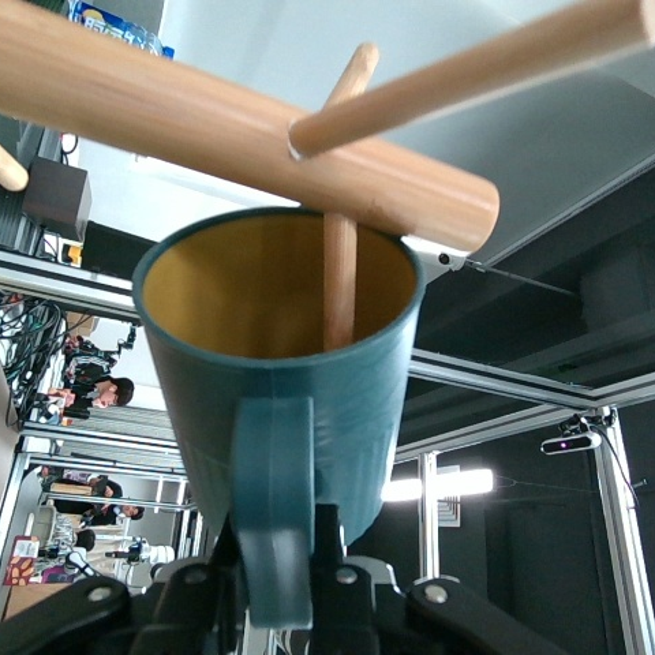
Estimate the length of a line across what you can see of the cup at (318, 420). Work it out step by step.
Real span ≈ 10.4 cm
Edges: (255, 209), (354, 540)
Span in the image = √((354 - 255)² + (540 - 209)²) = 345 px
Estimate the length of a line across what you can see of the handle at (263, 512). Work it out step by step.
Real span ≈ 1.6 cm
Edges: (232, 512), (313, 512)
Span in the image = 313 - 232 = 81 px
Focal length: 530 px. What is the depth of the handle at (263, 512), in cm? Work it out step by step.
Depth = focal length × real span / span in the image = 530 × 1.6 / 81 = 10.5 cm
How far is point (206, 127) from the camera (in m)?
0.128
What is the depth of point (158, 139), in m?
0.129
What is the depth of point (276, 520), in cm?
10.6
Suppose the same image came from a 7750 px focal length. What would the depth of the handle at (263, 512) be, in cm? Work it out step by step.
Depth = focal length × real span / span in the image = 7750 × 1.6 / 81 = 153.1 cm
